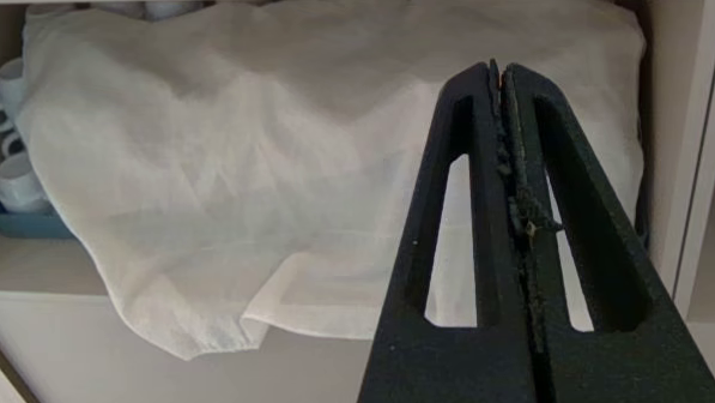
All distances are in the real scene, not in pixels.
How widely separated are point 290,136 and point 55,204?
0.293 meters

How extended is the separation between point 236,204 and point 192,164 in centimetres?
6.5

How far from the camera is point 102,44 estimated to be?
91.7 cm

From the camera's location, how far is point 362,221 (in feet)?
2.736

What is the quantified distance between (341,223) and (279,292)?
0.341 ft

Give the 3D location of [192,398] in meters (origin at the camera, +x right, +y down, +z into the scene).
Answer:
(-0.209, 0.252, 1.056)

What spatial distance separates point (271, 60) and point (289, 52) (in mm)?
22

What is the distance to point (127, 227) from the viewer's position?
0.913 meters

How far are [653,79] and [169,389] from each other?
712 mm

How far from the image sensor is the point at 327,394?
0.988m

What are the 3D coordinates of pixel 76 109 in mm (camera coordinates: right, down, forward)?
(-313, -105, 902)

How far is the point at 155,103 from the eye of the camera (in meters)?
0.879

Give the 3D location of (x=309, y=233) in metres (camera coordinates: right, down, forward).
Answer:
(-0.049, 0.033, 0.871)

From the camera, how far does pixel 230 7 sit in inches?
35.36

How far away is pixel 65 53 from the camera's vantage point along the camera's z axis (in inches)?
36.36

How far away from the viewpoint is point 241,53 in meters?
0.846

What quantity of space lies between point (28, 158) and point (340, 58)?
16.56 inches

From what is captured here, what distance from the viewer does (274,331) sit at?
0.904 meters
